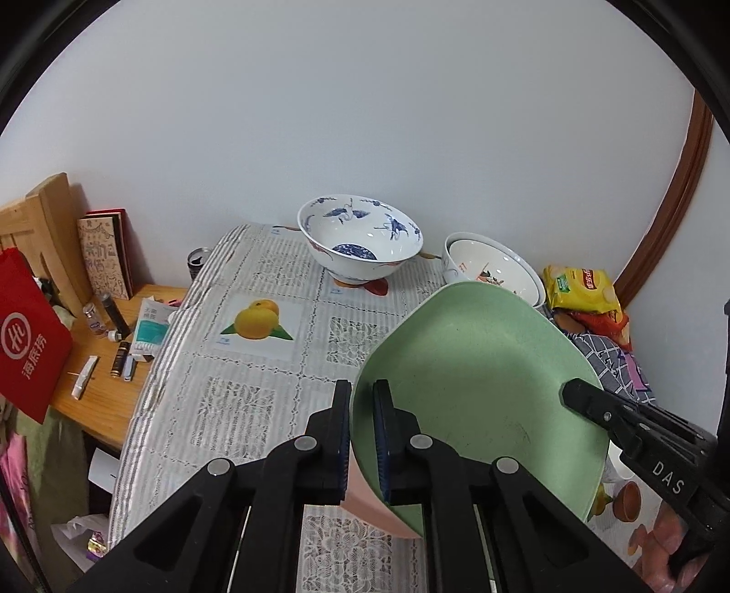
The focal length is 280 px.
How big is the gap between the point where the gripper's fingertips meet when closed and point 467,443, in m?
0.068

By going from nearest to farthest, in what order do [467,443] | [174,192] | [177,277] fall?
[467,443], [174,192], [177,277]

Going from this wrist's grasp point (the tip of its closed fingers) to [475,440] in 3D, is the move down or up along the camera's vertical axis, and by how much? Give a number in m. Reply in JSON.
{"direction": "down", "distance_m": 0.033}

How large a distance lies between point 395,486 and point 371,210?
440 mm

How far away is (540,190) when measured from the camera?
1.375 feet

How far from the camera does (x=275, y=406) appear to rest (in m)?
0.265

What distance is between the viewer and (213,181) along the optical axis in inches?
16.22

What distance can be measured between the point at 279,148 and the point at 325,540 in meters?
0.520

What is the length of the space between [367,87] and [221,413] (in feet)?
1.545

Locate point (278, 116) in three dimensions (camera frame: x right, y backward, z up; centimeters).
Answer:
(-12.9, -34.5, 31.6)

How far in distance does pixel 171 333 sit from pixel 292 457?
0.305m

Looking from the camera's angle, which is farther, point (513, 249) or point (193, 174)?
point (513, 249)

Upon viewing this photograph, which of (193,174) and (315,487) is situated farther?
(193,174)

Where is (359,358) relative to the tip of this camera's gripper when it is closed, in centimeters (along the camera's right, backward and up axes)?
(-0.1, -19.4, -1.3)

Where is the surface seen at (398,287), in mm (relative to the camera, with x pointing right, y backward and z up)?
(58, -430, 46)

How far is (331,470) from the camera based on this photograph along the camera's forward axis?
0.072m

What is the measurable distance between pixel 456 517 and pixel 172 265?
678 millimetres

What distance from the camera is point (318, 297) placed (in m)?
0.378

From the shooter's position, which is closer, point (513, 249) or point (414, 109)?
point (414, 109)

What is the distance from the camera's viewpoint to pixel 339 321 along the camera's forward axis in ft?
1.174

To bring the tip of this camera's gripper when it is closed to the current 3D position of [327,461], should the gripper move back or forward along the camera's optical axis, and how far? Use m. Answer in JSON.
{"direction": "back", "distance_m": 0.057}

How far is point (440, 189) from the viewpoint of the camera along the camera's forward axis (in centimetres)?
44.0

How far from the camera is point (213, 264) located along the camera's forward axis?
0.379 metres

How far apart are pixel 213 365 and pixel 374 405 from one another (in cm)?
24.1

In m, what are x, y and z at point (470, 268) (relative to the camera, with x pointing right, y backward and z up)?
(0.204, -0.486, 0.090)

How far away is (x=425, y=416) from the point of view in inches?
5.42

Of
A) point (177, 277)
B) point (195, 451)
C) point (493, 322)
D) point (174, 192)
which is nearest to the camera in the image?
point (493, 322)
